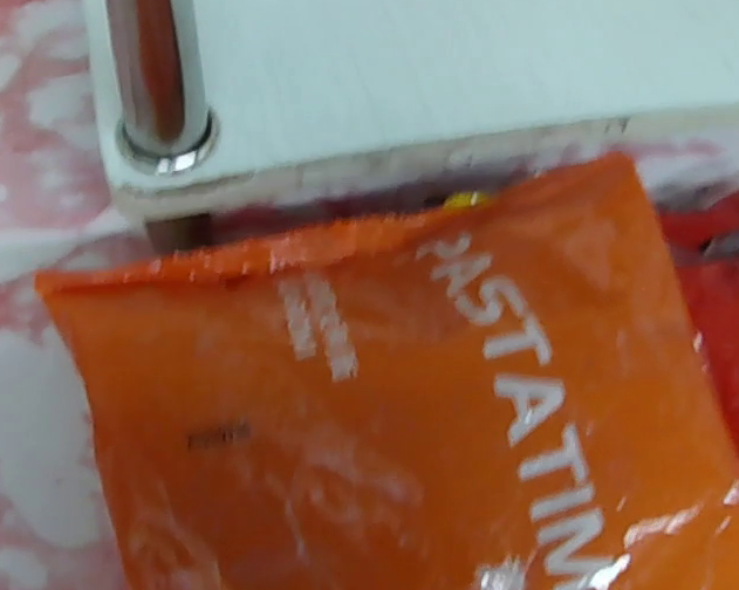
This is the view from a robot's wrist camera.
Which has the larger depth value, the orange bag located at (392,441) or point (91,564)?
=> Probably point (91,564).
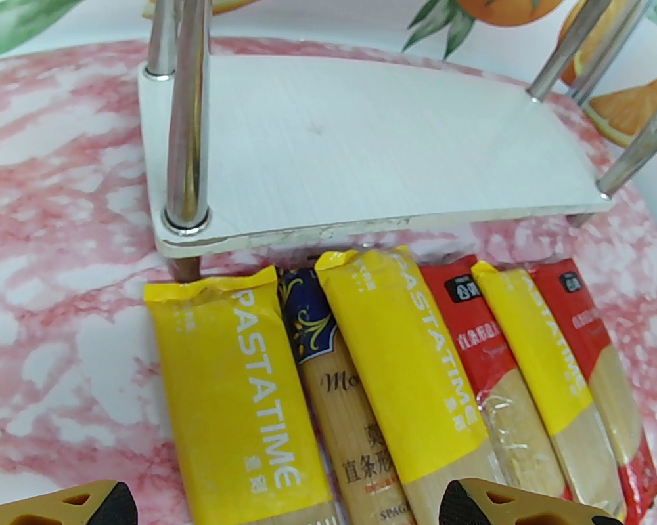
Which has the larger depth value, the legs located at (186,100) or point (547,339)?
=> Probably point (547,339).
